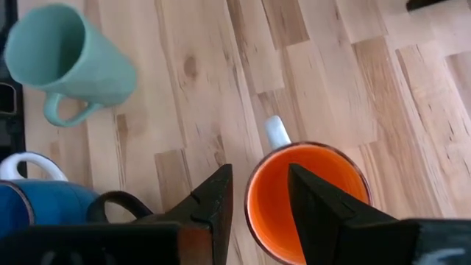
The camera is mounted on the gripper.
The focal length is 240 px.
> In the image, is the white handle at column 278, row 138 down or up with respect to the orange round ceramic mug?
[1] down
[2] up
2
> Should the robot move its gripper left or right to get away from the orange round ceramic mug?
[1] left
[2] right
1
> Would the gripper's fingertips stop short of the white handle on a forward move of 0.11 metres?
[1] No
[2] Yes
1
